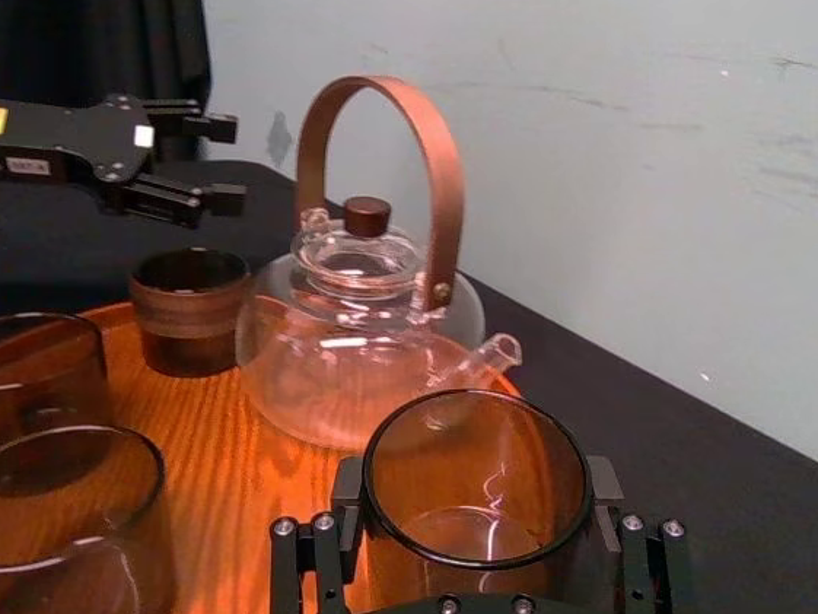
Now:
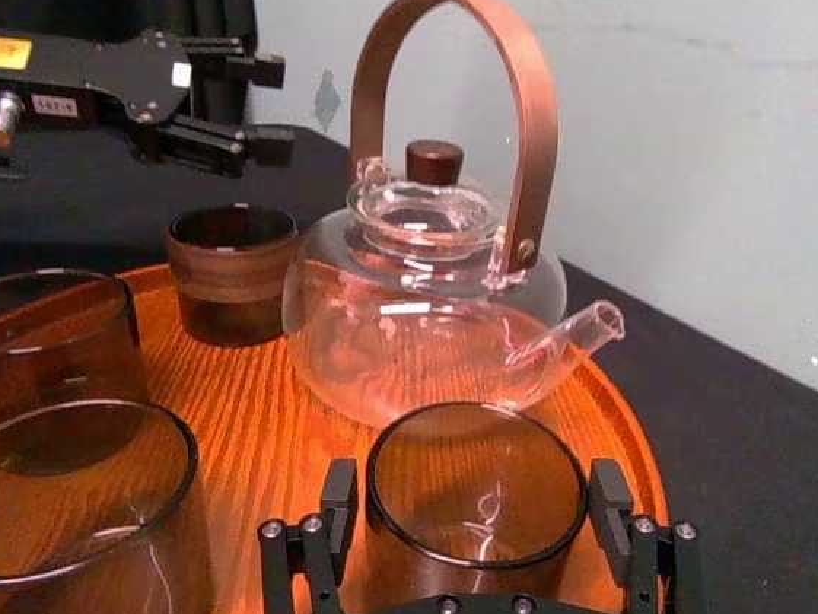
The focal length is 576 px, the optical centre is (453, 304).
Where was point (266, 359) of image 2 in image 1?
[221, 388]
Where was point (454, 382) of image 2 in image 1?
[390, 404]
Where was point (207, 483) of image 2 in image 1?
[171, 497]
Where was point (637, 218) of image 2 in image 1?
[558, 253]
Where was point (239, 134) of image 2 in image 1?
[196, 190]
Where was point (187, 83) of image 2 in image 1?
[149, 144]
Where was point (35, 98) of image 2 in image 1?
[10, 160]
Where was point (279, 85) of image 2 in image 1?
[232, 140]
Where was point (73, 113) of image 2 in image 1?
[45, 172]
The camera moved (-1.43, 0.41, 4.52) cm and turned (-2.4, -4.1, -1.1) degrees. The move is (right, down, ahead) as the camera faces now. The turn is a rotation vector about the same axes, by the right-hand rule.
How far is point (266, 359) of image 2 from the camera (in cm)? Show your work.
Match in image 1: (221, 388)
Lens distortion: small
Without the rotation = (221, 388) rotated by (2.4, 4.1, 1.1) degrees = (267, 358)
Parallax in x = 267 - 266 = 1 px, too small to triangulate
Depth ≈ 30.7 cm
